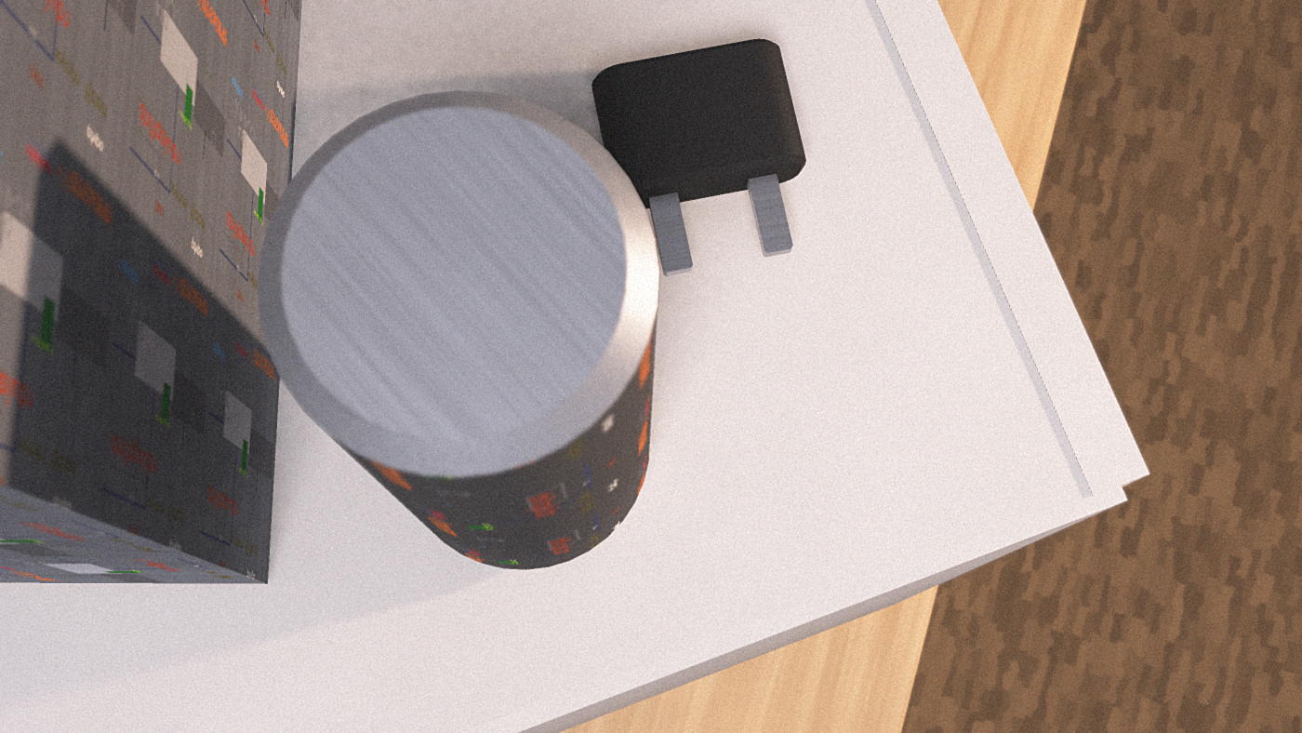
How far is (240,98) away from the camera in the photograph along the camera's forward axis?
29.8 cm

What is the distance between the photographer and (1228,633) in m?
1.471

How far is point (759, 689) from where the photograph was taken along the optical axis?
0.618 metres

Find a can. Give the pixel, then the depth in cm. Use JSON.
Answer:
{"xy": [472, 319], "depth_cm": 19.8}

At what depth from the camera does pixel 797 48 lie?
35.1cm

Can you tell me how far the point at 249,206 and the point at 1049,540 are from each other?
4.224 ft

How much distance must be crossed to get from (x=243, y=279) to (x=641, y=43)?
0.109 m

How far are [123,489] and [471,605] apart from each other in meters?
0.105

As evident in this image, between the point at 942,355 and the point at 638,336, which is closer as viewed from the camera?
the point at 638,336

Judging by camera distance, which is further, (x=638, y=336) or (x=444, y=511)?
(x=444, y=511)

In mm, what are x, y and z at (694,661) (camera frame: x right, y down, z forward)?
(9, 62, 320)

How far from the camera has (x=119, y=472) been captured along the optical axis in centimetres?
22.9

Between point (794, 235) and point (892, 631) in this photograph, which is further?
point (892, 631)

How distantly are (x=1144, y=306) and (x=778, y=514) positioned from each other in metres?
1.305

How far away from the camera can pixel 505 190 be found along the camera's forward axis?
0.663 feet

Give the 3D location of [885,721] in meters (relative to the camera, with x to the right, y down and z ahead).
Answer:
(0.094, 0.142, 0.616)

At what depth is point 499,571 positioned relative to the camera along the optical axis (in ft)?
1.063

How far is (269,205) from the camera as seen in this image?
1.055ft
